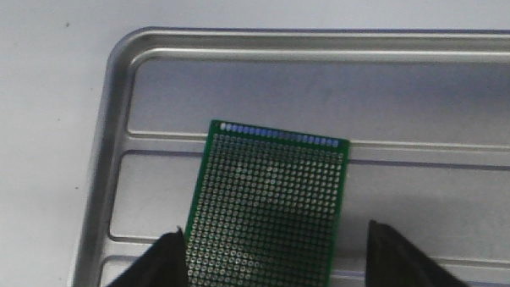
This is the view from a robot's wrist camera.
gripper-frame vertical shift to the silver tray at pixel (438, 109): 0.9 in up.
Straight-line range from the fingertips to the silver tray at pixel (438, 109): 4.1 in.
